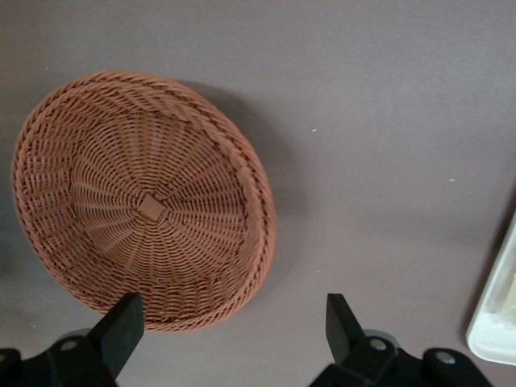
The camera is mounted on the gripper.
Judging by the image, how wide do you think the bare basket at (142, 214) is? 28.6 cm
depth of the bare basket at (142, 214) 36.8 cm
